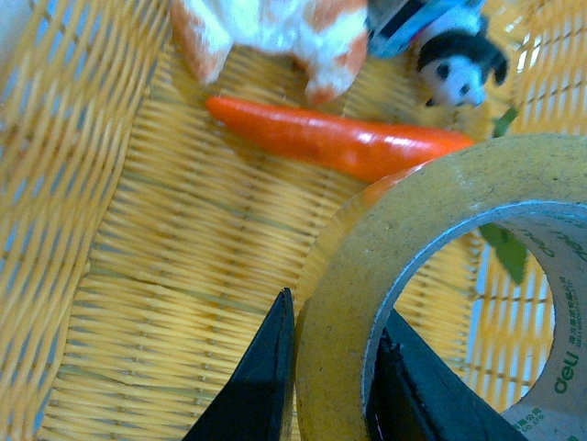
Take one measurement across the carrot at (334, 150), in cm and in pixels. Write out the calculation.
Real size: about 2.5 cm
Opposite edges: (332, 169), (340, 118)
Size in the image = sqrt((340 - 332)^2 + (169 - 118)^2) = 52 px
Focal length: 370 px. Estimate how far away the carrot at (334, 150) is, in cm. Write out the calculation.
Distance = focal length * real size / size in the image = 370 * 2.5 / 52 = 17.8 cm
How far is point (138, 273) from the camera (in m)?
0.165
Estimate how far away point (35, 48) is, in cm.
12.2
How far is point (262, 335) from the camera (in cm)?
7.7
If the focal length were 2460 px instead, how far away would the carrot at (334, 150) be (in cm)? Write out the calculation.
Distance = focal length * real size / size in the image = 2460 * 2.5 / 52 = 118.3 cm
